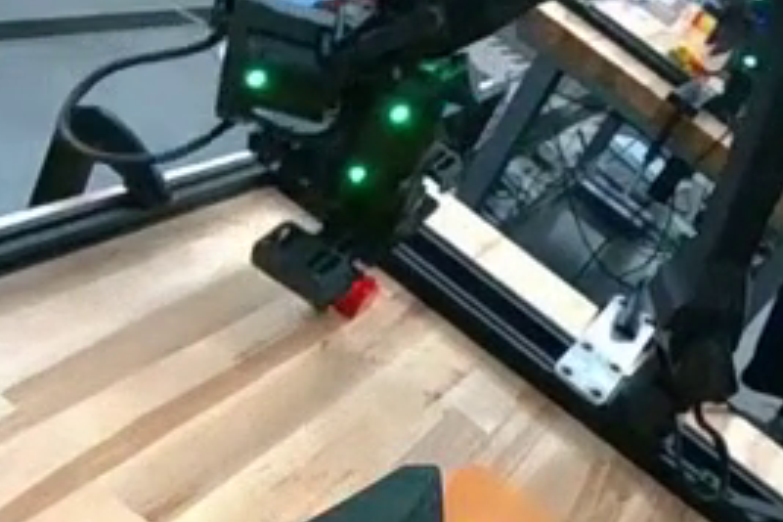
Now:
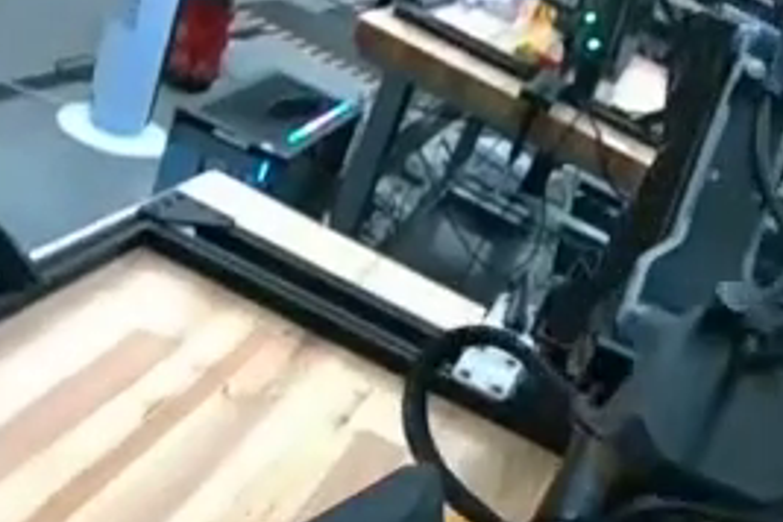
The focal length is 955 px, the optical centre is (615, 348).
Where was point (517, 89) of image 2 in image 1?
[665, 92]
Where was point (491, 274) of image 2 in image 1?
[605, 272]
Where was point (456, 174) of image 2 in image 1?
[586, 166]
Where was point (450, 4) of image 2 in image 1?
out of view
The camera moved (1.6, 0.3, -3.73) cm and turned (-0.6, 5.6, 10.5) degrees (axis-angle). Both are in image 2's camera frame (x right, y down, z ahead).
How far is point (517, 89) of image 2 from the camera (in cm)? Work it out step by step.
Match in image 1: (665, 92)
Lens distortion: small
Without the rotation = (665, 92) rotated by (0.6, -5.6, -10.5) degrees = (523, 84)
Shift in x = 523 - 517 = 6 px, too small to triangulate
Estimated depth ~ 183.2 cm
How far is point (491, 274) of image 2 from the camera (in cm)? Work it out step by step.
Match in image 1: (605, 272)
Lens distortion: small
Without the rotation = (605, 272) rotated by (0.6, -5.6, -10.5) degrees = (497, 273)
Shift in x = 497 - 491 = 6 px, too small to triangulate
Estimated depth ~ 256.1 cm
